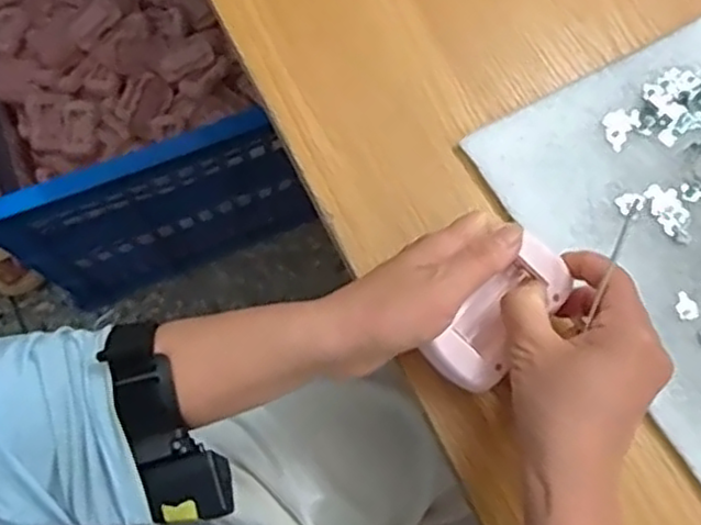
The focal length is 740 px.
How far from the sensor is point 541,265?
0.391 m

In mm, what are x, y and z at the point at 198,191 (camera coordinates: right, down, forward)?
(-194, -90, 943)

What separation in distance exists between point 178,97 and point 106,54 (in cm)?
12.6

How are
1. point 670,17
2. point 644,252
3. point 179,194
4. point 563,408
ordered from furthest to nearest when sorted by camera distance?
1. point 179,194
2. point 670,17
3. point 644,252
4. point 563,408

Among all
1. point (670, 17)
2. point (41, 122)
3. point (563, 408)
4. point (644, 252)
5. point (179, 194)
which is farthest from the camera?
point (41, 122)

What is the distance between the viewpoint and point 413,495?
1.715ft

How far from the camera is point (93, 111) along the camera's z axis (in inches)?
42.90

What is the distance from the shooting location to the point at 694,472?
16.06 inches

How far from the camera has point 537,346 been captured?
354 mm

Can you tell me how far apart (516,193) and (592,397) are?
0.152m

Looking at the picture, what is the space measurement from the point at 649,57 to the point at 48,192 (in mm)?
579

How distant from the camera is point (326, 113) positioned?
46.7 cm

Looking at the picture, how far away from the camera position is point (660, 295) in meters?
0.428

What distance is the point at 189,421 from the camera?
0.361 metres

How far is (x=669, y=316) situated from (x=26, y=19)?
1.050 m

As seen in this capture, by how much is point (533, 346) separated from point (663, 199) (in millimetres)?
155

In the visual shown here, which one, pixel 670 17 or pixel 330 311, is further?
pixel 670 17

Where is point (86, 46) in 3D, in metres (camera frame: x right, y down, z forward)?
(-0.395, -0.322, 1.104)

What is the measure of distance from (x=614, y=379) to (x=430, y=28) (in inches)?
10.51

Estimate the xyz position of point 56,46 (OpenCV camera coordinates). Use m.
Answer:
(-0.441, -0.324, 1.109)

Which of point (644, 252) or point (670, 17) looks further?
point (670, 17)

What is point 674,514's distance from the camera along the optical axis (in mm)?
406

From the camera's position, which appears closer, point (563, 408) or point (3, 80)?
point (563, 408)
